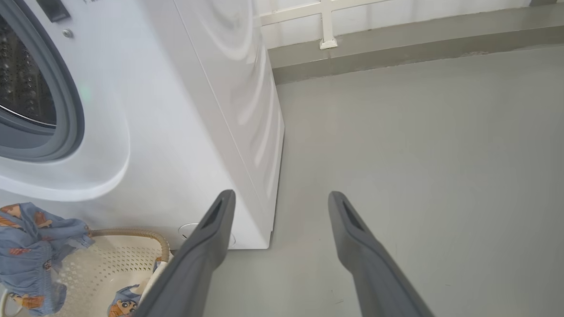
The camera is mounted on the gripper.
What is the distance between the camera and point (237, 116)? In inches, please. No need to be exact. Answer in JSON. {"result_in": 14}
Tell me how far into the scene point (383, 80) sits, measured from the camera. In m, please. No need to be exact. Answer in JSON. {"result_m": 0.85}
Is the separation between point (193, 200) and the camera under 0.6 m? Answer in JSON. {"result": true}
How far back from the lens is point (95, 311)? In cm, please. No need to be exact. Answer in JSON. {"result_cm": 45}
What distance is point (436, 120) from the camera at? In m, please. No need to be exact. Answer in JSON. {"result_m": 0.64}
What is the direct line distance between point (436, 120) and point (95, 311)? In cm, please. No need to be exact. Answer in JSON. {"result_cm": 92}
